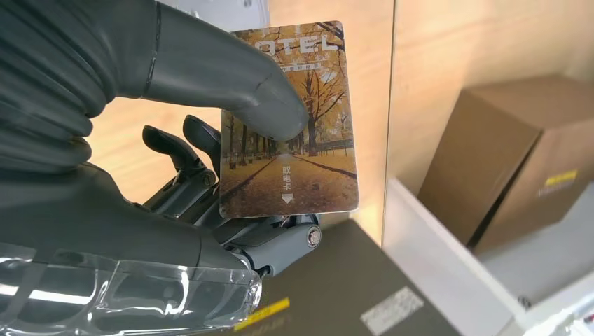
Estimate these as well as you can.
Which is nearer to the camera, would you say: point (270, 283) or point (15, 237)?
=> point (15, 237)
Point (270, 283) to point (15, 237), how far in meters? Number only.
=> 0.397
